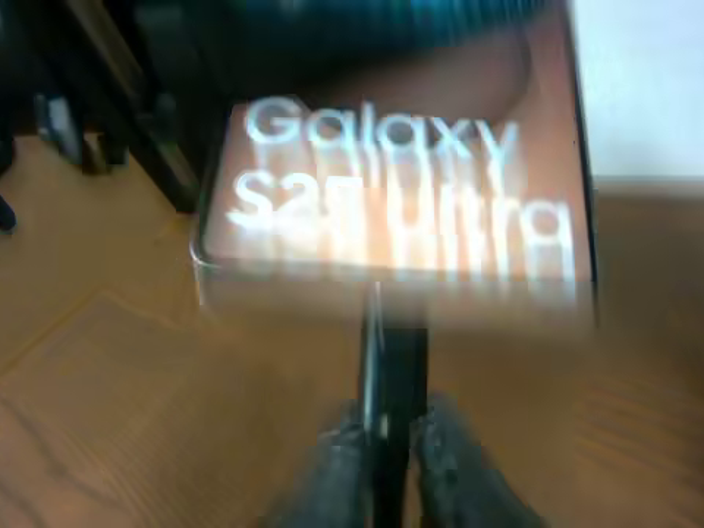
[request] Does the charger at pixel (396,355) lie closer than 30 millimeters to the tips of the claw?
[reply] Yes.
